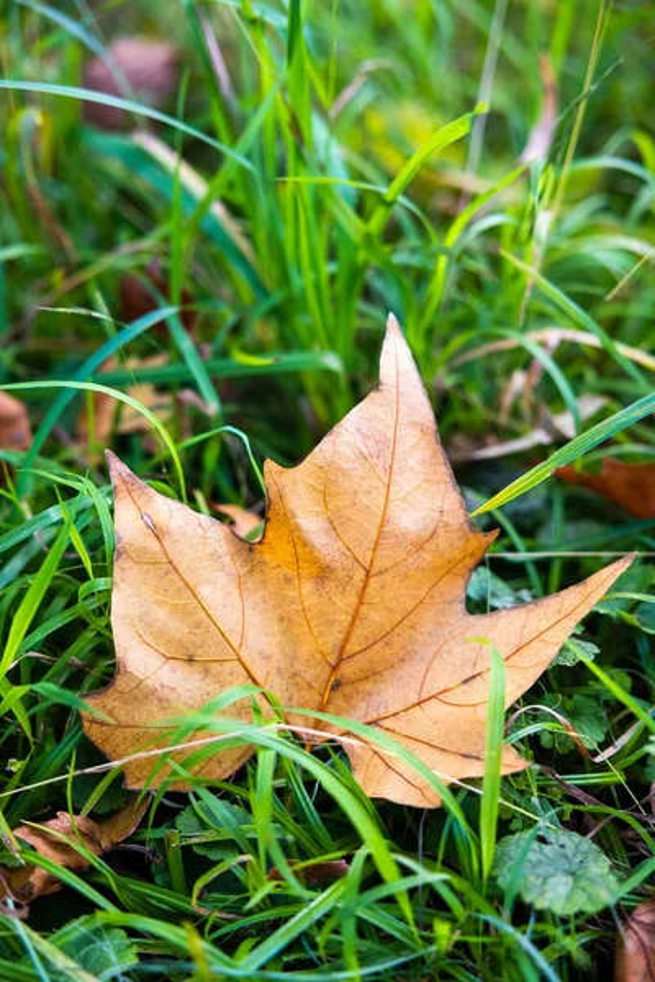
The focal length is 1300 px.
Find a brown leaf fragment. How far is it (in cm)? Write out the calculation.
Position in the image: (329, 603)
Opposite edges: (113, 627), (624, 568)
Apparent size = √((624 − 113)² + (627 − 568)²) = 514 px
Physical size ≈ 13.6 cm
Depth = focal length × physical size / apparent size = 1300 × 13.6 / 514 = 34.4 cm
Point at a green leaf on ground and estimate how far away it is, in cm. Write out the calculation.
Position in the image: (555, 871)
Opposite edges: (496, 853), (614, 889)
Apparent size = √((614 − 496)² + (889 − 853)²) = 123 px
Physical size ≈ 3.1 cm
Depth = focal length × physical size / apparent size = 1300 × 3.1 / 123 = 32.8 cm
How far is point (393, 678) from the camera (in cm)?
34.7
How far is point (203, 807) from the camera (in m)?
0.347
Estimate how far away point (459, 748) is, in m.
0.331
